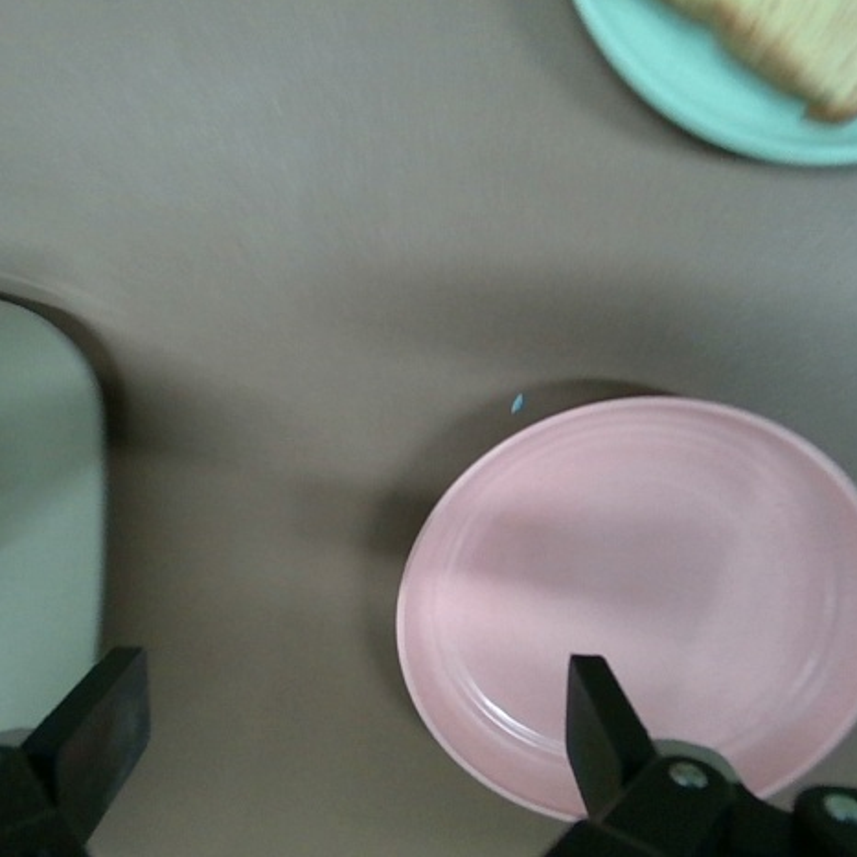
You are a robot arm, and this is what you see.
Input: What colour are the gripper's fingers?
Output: The gripper's fingers are black.
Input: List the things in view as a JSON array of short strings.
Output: ["pink plate", "turquoise plate", "slice of bread", "pale green object with a rounded corner", "small blue speck", "black gripper fingers"]
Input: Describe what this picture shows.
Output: A black gripper is over a greyish surface with an empty pink plate, part of a turquoise plate holding what looks like bread, and a pale green rounded object at the left edge.
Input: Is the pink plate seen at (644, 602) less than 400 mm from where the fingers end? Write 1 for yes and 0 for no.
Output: 1
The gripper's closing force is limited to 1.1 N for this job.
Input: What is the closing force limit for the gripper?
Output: The closing force limit is 1.1 N.
